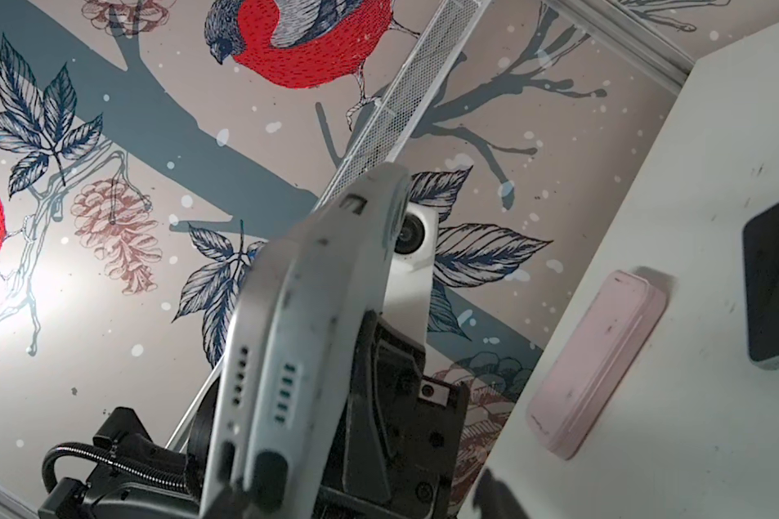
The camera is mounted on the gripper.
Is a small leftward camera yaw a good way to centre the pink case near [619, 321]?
no
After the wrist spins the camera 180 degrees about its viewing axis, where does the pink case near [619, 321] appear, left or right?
left
